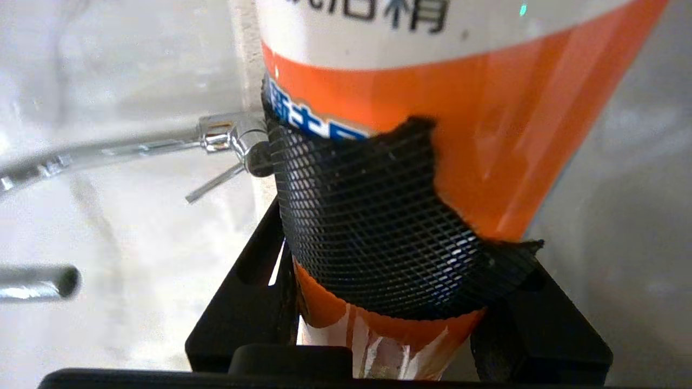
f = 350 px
Prompt: By how much does the camera's distance to pixel (67, 312) exceed its distance to pixel (236, 138)?
Response: About 140mm.

Prompt: whether pixel (46, 362) is farther from the viewer than pixel (134, 233)
Response: Yes.

Prompt: Measure how far pixel (46, 362) and pixel (618, 245) are from each other.
Response: About 841mm.

Prompt: how far away is pixel (618, 245) from the camera in this shot
Response: About 333mm.

Prompt: Give the depth of pixel (576, 270) relative to the camera.
Response: About 378mm.

Prompt: What's the distance to pixel (194, 272) from the camera position?
Response: About 592mm.

